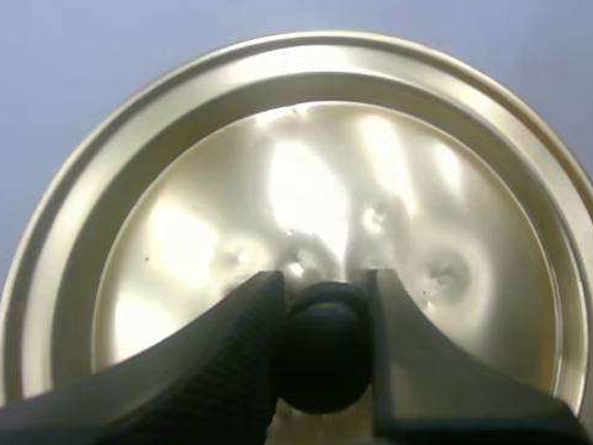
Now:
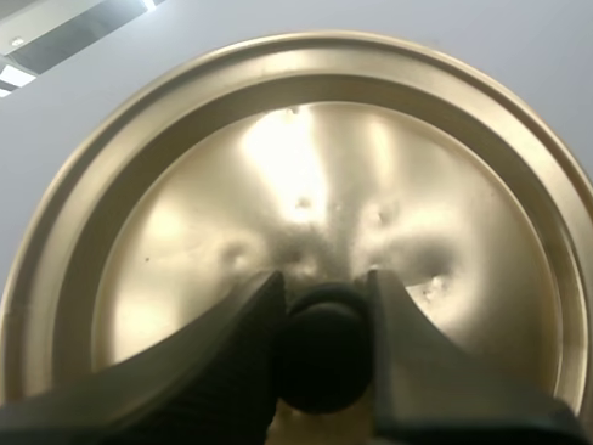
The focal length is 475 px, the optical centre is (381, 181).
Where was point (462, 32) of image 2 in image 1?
out of view
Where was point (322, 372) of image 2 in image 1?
moved
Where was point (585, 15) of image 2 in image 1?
out of view
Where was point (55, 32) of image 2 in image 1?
out of view
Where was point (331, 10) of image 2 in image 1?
out of view
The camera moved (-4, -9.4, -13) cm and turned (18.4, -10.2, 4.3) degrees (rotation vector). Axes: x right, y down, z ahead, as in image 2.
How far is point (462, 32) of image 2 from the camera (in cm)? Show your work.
Match in image 1: out of view, so can't triangulate
Estimated depth: about 47.5 cm
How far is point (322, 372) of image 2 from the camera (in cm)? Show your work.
Match in image 1: it moved, so can't triangulate
Estimated depth: about 11.4 cm
